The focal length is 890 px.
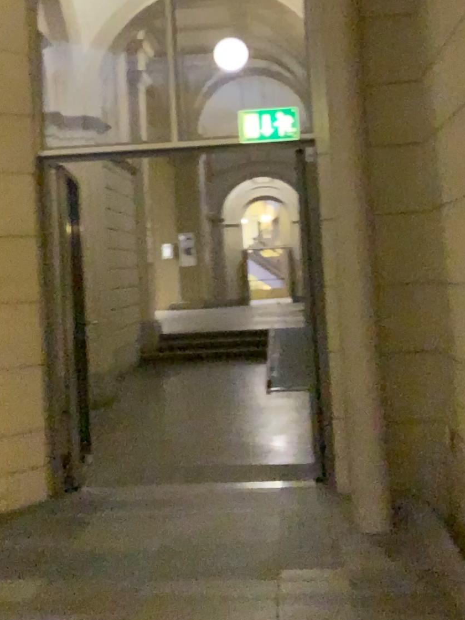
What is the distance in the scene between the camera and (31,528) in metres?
4.99

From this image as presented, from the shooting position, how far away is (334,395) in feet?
15.4

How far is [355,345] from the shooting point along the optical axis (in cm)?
461

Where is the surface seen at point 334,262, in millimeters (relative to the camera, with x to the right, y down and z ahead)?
(527, -245, 4583)

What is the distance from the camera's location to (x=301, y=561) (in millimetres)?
4247

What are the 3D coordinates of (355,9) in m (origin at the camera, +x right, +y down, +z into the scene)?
(0.66, -1.60, 4.61)

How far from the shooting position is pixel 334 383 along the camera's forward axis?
4.68 m

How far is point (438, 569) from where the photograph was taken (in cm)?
403

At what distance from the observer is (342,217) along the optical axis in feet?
15.0

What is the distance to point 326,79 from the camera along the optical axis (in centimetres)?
454

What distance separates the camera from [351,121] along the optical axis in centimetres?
458

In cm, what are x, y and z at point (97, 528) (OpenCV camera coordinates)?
(-72, 117, 491)
